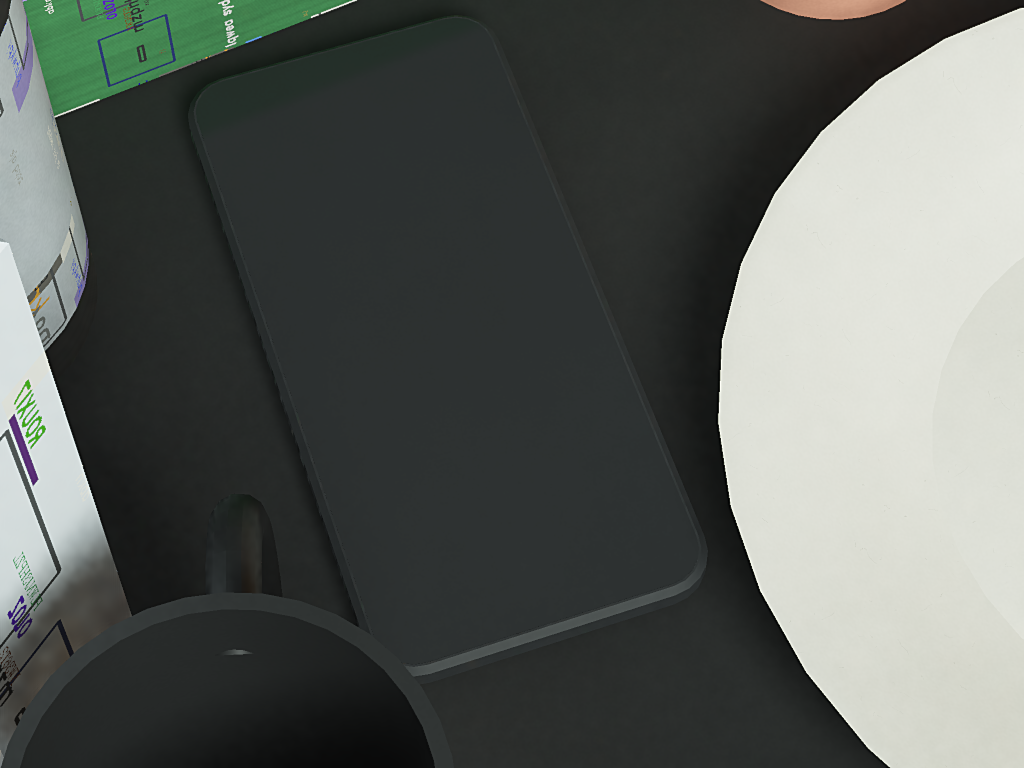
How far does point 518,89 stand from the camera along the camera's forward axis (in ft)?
1.960

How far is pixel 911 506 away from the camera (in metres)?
0.549

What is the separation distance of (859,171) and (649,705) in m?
0.130

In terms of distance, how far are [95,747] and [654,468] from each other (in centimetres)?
15.5

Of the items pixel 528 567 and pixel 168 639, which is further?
pixel 528 567

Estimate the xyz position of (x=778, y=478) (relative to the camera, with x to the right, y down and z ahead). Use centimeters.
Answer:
(5.6, 2.0, 53.8)

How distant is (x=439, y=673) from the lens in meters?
0.532

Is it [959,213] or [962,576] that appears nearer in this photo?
[962,576]

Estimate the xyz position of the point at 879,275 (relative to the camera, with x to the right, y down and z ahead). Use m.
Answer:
(0.081, -0.024, 0.569)

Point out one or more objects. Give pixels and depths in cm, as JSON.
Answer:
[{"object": "mug", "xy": [232, 680], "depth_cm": 45.0}]

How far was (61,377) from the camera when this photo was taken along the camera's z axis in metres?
0.570

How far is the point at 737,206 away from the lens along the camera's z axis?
591mm

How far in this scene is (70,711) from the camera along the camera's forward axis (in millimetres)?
424

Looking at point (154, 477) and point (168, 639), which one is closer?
point (168, 639)

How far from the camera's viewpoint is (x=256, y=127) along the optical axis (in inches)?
23.24

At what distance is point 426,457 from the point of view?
0.552 metres

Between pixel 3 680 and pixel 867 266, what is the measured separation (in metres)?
0.217

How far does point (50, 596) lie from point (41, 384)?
62 mm
